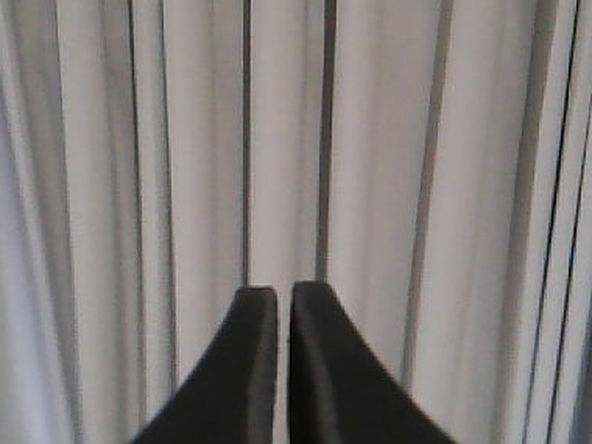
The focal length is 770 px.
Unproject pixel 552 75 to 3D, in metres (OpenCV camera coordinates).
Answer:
(0.337, -0.193, 1.011)

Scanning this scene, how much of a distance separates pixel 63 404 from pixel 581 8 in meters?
0.892

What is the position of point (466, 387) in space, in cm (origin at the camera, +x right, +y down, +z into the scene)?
(25.9, 24.9, 121.6)

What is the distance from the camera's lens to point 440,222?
1075mm

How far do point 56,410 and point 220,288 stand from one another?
30.5cm

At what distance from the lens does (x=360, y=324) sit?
1.134 m

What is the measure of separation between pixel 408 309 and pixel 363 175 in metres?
0.252

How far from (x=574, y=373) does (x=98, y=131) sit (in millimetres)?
761

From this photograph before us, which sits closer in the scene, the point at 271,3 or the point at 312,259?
the point at 271,3

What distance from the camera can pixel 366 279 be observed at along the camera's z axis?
1108mm

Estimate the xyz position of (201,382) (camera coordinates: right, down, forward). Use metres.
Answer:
(-0.011, 0.018, 0.089)

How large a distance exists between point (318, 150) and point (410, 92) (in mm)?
148

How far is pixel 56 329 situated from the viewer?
1095mm

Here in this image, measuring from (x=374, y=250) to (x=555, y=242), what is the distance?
0.819ft

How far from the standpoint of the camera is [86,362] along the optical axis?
1.099 metres

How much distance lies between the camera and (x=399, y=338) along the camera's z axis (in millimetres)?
1201

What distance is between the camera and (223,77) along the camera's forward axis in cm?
97.3

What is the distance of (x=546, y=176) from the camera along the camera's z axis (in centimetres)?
106.4

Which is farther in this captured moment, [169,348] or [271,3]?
[169,348]

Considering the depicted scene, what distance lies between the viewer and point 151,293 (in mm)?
1076
